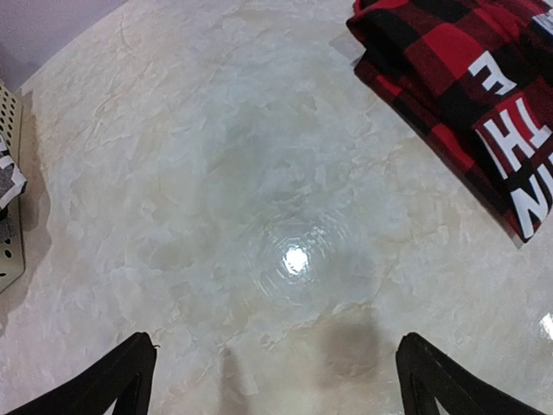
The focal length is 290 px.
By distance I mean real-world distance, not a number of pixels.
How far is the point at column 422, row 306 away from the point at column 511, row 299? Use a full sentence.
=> distance from the point at column 422, row 306 to the point at column 511, row 299 is roughly 6.7 cm
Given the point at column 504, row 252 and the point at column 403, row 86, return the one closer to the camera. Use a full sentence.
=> Between the point at column 504, row 252 and the point at column 403, row 86, the lens is nearest to the point at column 504, row 252.
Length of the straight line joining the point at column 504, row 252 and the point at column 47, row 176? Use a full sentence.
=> The distance from the point at column 504, row 252 to the point at column 47, row 176 is 40.3 cm.
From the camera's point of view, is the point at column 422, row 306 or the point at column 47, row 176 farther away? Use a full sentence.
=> Looking at the point at column 47, row 176 and the point at column 422, row 306, the one further back is the point at column 47, row 176.
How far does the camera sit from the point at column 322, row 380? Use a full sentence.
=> In this image, the depth of the point at column 322, row 380 is roughly 15.0 cm.
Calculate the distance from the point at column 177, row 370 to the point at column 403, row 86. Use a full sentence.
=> The distance of the point at column 177, row 370 from the point at column 403, row 86 is about 25.3 cm.
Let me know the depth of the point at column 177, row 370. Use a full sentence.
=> The distance from the camera to the point at column 177, row 370 is 16.4 cm.
